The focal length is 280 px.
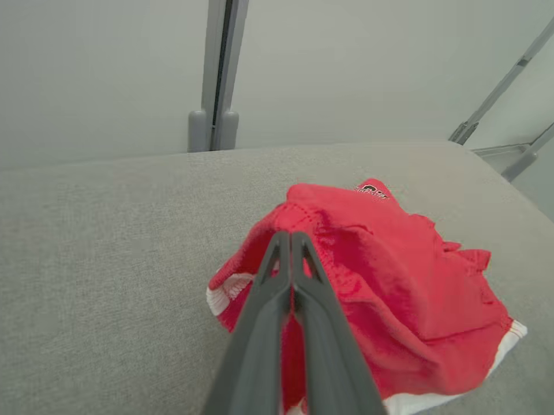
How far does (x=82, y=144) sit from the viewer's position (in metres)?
0.581

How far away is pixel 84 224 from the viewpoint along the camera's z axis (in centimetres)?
24.5

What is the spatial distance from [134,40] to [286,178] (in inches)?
14.64

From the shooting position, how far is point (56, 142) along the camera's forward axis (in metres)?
0.555

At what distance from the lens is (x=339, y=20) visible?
0.604 metres

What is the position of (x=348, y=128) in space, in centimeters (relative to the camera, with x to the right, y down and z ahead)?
(22.3, -24.6, 87.8)

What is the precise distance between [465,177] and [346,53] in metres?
0.401

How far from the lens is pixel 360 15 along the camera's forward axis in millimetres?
612

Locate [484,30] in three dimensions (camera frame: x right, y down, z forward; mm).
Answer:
(526, -453, 683)

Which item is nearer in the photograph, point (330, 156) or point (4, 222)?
point (4, 222)

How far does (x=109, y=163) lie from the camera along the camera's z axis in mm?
306

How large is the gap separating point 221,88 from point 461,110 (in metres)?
0.803

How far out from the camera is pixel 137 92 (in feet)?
1.812

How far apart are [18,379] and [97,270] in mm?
79

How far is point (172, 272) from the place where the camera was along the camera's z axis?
230 mm

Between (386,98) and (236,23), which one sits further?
(386,98)

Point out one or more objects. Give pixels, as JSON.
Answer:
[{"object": "red fabric", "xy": [390, 277]}]

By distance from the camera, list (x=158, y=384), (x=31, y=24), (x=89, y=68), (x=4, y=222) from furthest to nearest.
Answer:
(x=89, y=68) > (x=31, y=24) > (x=4, y=222) > (x=158, y=384)
